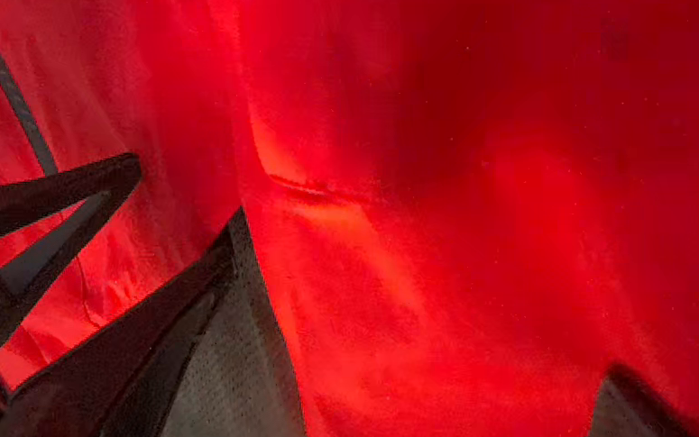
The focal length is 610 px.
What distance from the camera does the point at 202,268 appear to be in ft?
0.675

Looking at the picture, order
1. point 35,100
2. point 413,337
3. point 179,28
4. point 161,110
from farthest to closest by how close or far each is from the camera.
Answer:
1. point 35,100
2. point 161,110
3. point 179,28
4. point 413,337

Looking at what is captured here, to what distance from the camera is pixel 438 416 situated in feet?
0.506

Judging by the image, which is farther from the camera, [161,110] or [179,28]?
[161,110]

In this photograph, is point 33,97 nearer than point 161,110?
No

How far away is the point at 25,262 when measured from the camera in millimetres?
219

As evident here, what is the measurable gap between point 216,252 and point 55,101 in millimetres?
116

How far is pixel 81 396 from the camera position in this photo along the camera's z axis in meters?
0.165

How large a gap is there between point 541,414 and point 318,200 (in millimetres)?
61

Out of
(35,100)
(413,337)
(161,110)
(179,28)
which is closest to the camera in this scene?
(413,337)

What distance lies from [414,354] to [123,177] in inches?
5.23

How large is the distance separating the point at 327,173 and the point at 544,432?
0.066 meters

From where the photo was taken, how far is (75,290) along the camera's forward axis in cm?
30.4

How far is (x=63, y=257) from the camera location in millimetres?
222

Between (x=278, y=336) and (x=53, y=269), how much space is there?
0.085 m

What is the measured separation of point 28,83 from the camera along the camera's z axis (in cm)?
27.6

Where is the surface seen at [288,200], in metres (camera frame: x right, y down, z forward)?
(-0.015, -0.005, 0.152)

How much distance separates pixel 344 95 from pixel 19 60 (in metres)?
0.221

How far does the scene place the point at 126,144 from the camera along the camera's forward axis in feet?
0.777

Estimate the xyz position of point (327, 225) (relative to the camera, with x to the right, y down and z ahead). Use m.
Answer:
(-0.005, 0.000, 0.144)

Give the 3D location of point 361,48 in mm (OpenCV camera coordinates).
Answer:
(2, -32, 117)

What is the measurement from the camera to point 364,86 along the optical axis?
12.0cm

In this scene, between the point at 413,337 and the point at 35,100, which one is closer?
the point at 413,337
